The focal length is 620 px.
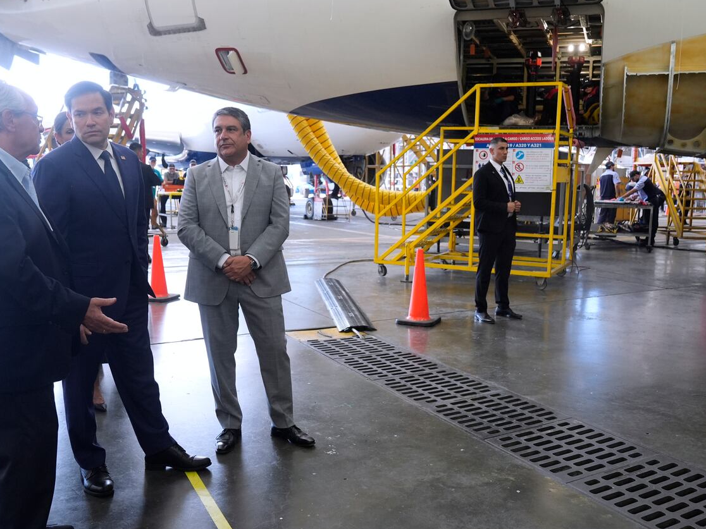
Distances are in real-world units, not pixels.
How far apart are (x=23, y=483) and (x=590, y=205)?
11652 mm

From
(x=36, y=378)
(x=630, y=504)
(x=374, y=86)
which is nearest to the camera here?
(x=36, y=378)

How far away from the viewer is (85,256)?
111 inches

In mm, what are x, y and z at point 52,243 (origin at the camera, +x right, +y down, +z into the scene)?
(-1105, -77, 2375)

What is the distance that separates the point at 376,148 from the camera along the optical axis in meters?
20.3

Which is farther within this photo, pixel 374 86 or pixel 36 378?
pixel 374 86

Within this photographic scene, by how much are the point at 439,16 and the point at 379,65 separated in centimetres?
88

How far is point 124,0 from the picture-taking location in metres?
7.59

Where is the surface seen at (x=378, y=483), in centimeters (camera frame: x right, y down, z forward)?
(12, 100, 284)

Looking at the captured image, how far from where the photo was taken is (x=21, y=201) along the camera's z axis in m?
2.21

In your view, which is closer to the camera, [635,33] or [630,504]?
[630,504]

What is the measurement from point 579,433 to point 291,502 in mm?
1687

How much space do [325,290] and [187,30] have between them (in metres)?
3.45

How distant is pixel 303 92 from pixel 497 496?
6046 mm

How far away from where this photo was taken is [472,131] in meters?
8.05

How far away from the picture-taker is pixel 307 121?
14.1m

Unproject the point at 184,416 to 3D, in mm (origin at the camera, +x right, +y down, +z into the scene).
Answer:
(-982, 890, 3719)

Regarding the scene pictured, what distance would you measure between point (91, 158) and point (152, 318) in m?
3.56

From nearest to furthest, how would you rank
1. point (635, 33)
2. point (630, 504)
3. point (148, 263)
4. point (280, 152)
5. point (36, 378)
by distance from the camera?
point (36, 378) → point (630, 504) → point (148, 263) → point (635, 33) → point (280, 152)

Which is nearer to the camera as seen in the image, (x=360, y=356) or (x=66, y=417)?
(x=66, y=417)

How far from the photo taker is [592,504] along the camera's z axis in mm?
2644

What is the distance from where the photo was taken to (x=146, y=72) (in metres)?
8.28

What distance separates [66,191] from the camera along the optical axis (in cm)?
278
